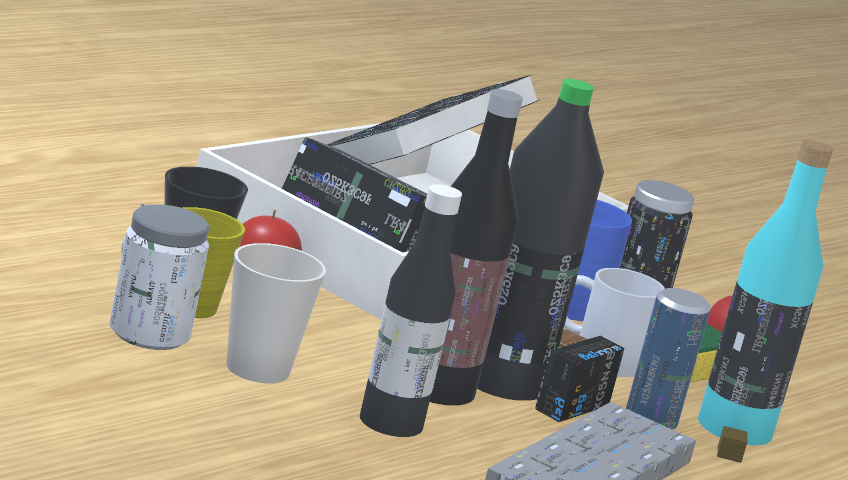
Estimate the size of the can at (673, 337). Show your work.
Physical size: about 12.9 cm
Endpoints: (650, 419), (687, 290)
Size in pixels = sqrt((687 - 650)^2 + (419 - 290)^2) = 134 px
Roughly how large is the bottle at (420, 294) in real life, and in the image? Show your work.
Physical size: about 23.5 cm
Endpoints: (388, 434), (446, 186)
Size in pixels = sqrt((446 - 388)^2 + (434 - 186)^2) = 255 px
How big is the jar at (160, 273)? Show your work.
Physical size: about 13.6 cm
Endpoints: (146, 348), (173, 206)
Size in pixels = sqrt((173 - 146)^2 + (348 - 206)^2) = 145 px
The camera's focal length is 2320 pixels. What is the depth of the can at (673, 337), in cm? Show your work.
Depth = focal length * physical size / size in pixels = 2320 * 12.9 / 134 = 223.3 cm
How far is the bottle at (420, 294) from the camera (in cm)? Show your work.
Depth = focal length * physical size / size in pixels = 2320 * 23.5 / 255 = 213.8 cm
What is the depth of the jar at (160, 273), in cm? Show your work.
Depth = focal length * physical size / size in pixels = 2320 * 13.6 / 145 = 217.6 cm
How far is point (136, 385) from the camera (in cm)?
209.9
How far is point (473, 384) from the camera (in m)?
2.214
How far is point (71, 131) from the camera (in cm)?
269.2
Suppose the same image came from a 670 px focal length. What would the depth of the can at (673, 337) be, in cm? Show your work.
Depth = focal length * physical size / size in pixels = 670 * 12.9 / 134 = 64.5 cm
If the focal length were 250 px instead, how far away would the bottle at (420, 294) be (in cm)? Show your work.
Depth = focal length * physical size / size in pixels = 250 * 23.5 / 255 = 23.0 cm
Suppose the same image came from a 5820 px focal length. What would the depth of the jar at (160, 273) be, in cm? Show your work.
Depth = focal length * physical size / size in pixels = 5820 * 13.6 / 145 = 545.9 cm
